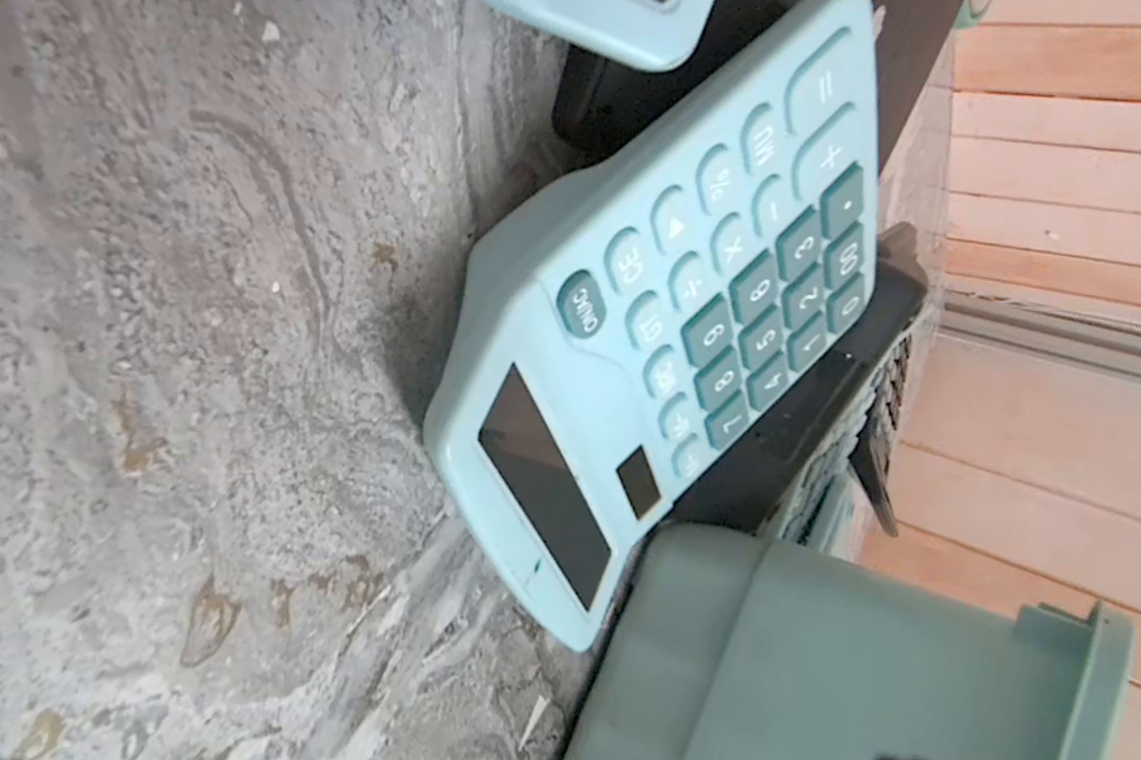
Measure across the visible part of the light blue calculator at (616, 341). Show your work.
Actual span ≈ 14.2 cm
Edge pixels: (467, 525), (871, 30)
Apparent span = √((871 − 467)² + (525 − 30)²) = 639 px
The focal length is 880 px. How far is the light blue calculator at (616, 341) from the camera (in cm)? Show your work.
Depth = focal length × actual span ÷ apparent span = 880 × 14.2 ÷ 639 = 19.6 cm
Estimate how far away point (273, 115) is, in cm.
14.8
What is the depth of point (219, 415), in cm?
15.5
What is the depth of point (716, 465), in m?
0.312
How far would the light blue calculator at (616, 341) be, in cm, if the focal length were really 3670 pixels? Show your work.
Depth = focal length × actual span ÷ apparent span = 3670 × 14.2 ÷ 639 = 81.6 cm
